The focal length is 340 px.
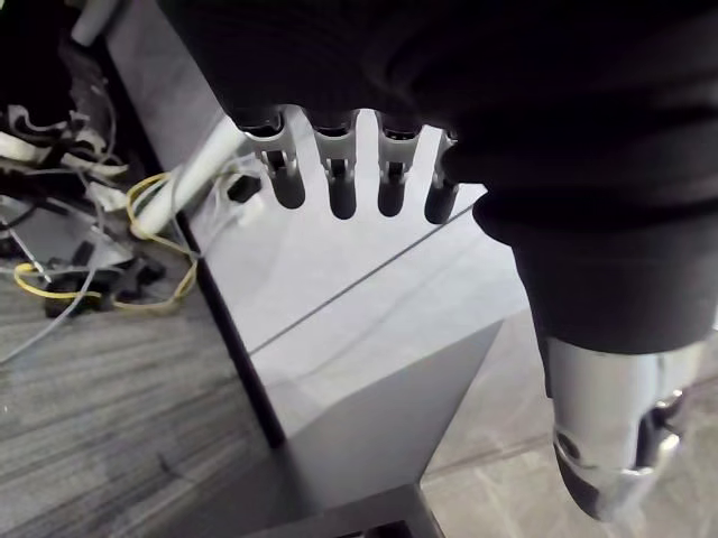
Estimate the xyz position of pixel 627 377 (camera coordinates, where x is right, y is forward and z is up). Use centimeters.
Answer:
(4.9, 6.3, -1.8)

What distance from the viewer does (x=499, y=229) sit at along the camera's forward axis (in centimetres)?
6.3

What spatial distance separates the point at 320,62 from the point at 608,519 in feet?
0.422

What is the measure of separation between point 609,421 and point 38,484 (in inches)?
28.89

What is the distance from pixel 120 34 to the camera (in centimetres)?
102.3

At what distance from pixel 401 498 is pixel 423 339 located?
0.496m

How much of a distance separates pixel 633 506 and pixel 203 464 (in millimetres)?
804

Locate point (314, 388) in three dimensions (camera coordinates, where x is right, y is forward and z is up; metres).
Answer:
(-0.122, 0.770, -0.250)

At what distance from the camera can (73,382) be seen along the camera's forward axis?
588 millimetres

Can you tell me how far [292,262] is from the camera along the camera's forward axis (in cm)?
77.8

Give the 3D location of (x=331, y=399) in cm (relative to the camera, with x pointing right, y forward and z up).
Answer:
(-8.1, 75.1, -26.9)

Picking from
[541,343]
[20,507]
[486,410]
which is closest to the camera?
[541,343]

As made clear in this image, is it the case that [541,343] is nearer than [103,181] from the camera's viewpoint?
Yes

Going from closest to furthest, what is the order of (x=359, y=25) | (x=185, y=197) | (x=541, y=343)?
1. (x=359, y=25)
2. (x=541, y=343)
3. (x=185, y=197)

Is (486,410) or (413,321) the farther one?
(413,321)

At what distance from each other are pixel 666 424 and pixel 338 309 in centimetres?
67.6

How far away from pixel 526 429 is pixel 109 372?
756 millimetres

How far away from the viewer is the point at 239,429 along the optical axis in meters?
0.799

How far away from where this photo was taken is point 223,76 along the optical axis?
6.9cm

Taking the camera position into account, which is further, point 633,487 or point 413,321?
point 413,321

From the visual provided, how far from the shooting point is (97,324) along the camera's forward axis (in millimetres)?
668

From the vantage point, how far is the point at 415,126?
0.419 ft

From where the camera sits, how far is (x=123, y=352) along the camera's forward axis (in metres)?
0.683
